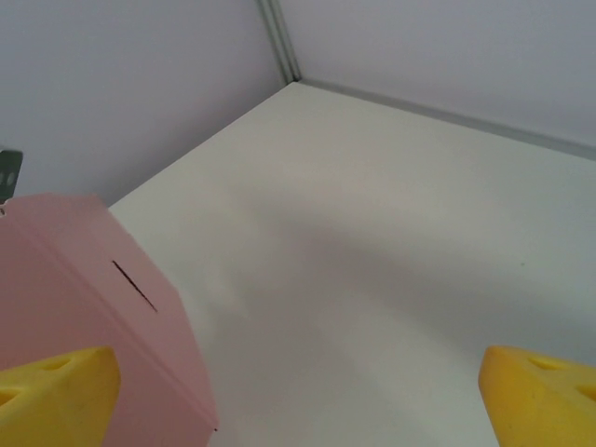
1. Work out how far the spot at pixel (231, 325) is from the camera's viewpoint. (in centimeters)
41.1 centimeters
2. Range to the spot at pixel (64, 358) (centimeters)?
8.3 centimeters
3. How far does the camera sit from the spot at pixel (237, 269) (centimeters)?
46.6 centimeters
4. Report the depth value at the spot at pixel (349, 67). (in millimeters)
695 millimeters
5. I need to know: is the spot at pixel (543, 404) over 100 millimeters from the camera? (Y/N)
N
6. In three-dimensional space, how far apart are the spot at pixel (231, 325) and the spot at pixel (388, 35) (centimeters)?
49.6 centimeters
